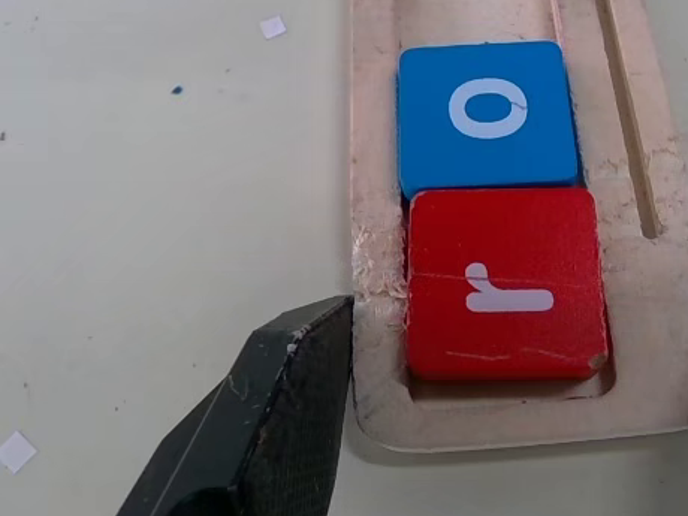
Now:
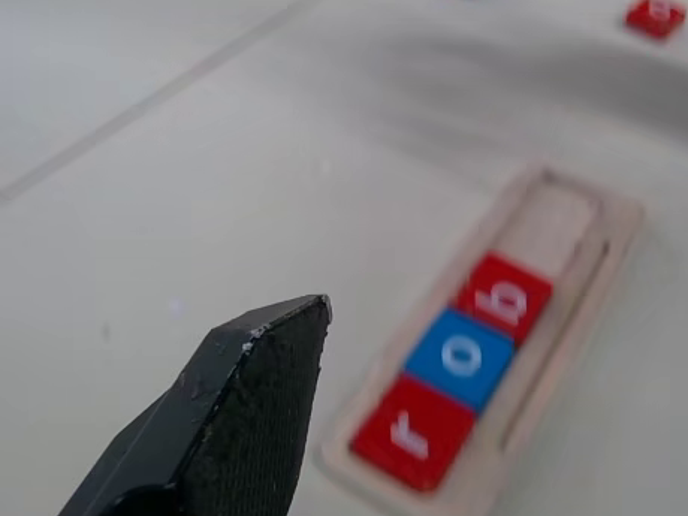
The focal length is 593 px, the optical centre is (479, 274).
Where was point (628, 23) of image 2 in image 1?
out of view
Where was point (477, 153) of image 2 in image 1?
out of view
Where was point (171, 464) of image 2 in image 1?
on the gripper
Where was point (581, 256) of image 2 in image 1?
out of view
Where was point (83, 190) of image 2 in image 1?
out of view
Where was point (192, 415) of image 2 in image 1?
on the gripper
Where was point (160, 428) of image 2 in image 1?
on the gripper
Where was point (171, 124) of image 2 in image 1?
out of view
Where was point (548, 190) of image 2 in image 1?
out of view
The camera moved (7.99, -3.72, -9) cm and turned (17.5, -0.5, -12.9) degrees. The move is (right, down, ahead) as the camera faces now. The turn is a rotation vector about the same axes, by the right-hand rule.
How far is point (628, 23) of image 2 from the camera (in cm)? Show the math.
Match in image 1: out of view, so can't triangulate
Depth ≈ 37.8 cm
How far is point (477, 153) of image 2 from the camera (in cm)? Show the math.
Match in image 1: out of view, so can't triangulate
Depth ≈ 29.0 cm
